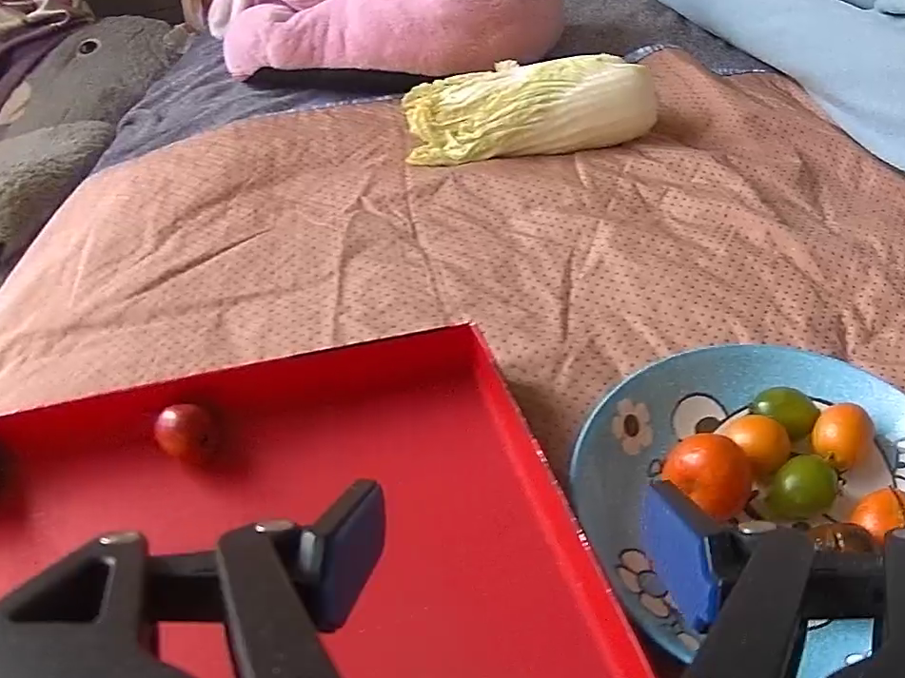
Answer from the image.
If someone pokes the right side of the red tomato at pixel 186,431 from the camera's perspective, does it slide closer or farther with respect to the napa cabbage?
Farther.
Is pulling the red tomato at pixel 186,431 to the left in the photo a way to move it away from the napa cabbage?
Yes.
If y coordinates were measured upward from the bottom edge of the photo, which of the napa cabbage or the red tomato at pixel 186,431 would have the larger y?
The napa cabbage.
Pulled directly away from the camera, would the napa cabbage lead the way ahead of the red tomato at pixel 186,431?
Yes.
